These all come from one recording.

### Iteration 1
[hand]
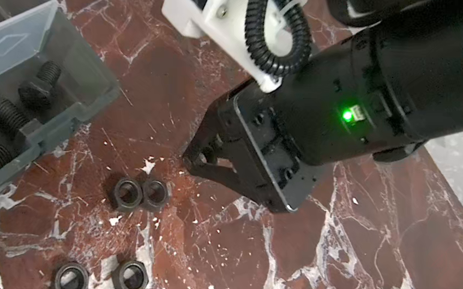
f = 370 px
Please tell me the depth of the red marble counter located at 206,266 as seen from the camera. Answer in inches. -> 11.1
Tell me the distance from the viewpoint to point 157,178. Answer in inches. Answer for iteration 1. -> 11.1
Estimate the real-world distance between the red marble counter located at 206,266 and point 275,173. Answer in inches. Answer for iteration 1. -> 4.6

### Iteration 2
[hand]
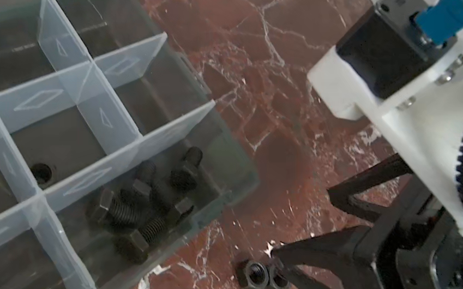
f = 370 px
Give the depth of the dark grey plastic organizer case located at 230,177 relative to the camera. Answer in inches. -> 11.9

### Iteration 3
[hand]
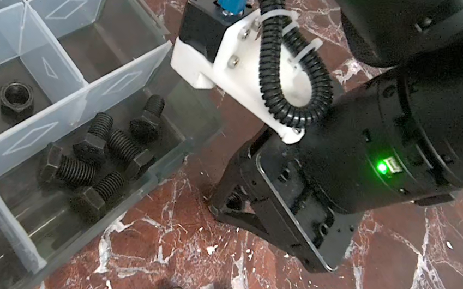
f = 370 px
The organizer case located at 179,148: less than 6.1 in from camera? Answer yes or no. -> no
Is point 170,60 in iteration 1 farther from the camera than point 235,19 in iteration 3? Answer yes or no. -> yes
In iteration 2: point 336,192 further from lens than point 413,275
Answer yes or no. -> yes
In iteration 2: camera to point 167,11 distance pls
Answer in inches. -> 15.1
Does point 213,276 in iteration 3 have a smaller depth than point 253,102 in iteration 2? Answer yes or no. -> yes
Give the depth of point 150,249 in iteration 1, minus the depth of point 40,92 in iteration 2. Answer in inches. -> 1.4
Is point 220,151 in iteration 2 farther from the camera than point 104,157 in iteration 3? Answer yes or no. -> yes
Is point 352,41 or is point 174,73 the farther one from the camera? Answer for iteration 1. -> point 174,73
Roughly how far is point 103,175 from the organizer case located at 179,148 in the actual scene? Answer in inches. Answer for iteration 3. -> 2.3
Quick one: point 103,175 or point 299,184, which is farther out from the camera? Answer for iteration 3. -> point 103,175
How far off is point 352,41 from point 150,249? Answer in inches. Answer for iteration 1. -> 7.0
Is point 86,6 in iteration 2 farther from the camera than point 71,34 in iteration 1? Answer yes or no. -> yes
